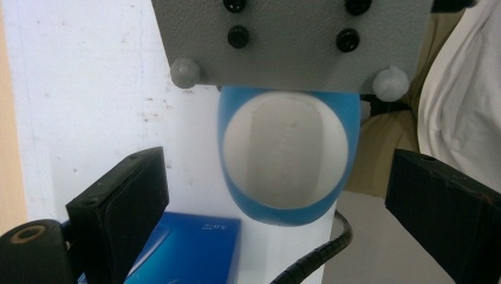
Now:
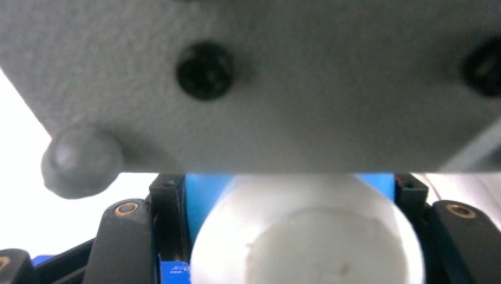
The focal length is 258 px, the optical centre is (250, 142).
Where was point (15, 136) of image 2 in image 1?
[73, 101]
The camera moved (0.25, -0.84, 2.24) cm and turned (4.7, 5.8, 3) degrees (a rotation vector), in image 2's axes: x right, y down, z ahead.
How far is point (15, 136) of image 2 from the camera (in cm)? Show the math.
Match in image 1: (73, 101)
Lens distortion: small
Without the rotation = (73, 101) rotated by (-4.7, -5.8, -3) degrees = (32, 131)
Shift in x = 32 - 15 = 17 px
Pixels from centre = 32 - 250 = -218 px
Depth = (focal length * move right - pixels from centre * move ahead) / shift = (258 * 0.25 - (-218) * 2.24) / 17 = (64.5 - (-488.32)) / 17 = 552.82 / 17 = 32.5 cm
